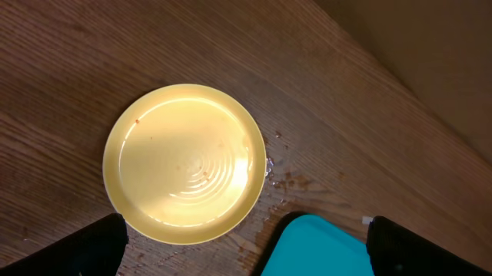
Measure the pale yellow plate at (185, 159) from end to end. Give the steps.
Actual size: about 18.8 cm
Opposite edges: (103, 164), (265, 164)
Apparent size = 265 - 103 = 162 px
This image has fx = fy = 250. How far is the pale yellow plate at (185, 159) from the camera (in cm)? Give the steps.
Distance from the camera = focal length * actual size / apparent size = 250 * 18.8 / 162 = 29.0 cm
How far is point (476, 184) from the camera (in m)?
0.54
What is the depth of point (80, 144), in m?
0.28
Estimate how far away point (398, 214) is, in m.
0.45
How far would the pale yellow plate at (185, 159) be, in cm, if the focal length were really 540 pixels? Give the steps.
Distance from the camera = focal length * actual size / apparent size = 540 * 18.8 / 162 = 62.7 cm
